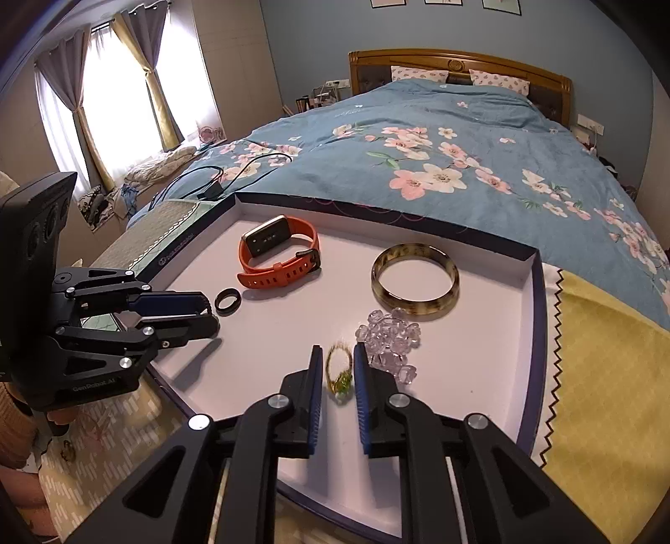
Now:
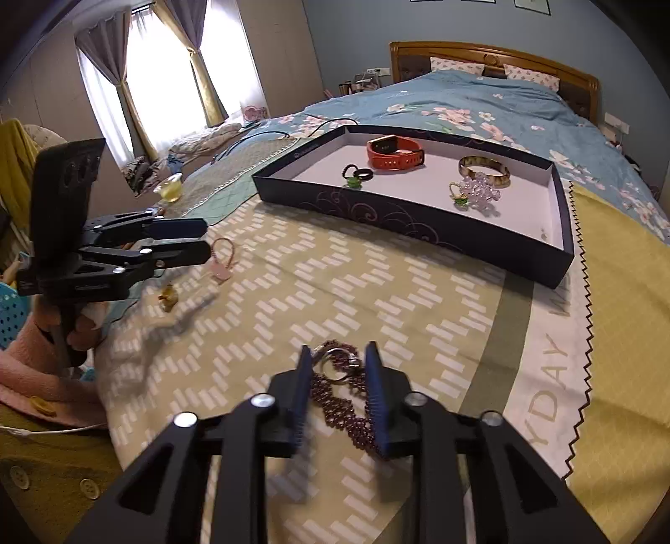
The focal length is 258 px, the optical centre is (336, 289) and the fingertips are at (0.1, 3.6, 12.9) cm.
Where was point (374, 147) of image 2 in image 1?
[250, 243]
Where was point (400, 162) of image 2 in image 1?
[276, 278]
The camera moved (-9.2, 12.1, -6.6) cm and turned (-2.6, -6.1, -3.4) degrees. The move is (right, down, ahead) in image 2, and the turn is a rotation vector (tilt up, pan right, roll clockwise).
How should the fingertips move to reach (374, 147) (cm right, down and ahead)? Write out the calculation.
In image 1: (250, 243)
Lens distortion: too large to triangulate
Depth ≈ 27.8 cm
Right of the camera ≈ 4.7 cm
Down from the camera ≈ -17.5 cm
From the fingertips = (right, down, depth) − fingertips = (4.7, -17.5, 27.8) − (0.1, 3.6, 12.9) = (4.6, -21.1, 14.9) cm
Would closing now pinch that exact spot? no
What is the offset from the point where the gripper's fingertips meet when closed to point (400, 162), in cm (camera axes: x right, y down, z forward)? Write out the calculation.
In image 1: (276, 278)
Lens distortion: too large to triangulate
Depth ≈ 25.2 cm
Right of the camera ≈ 7.0 cm
Down from the camera ≈ -14.1 cm
From the fingertips = (right, down, depth) − fingertips = (7.0, -14.1, 25.2) − (0.1, 3.6, 12.9) = (6.9, -17.7, 12.3) cm
Would closing now pinch that exact spot? no
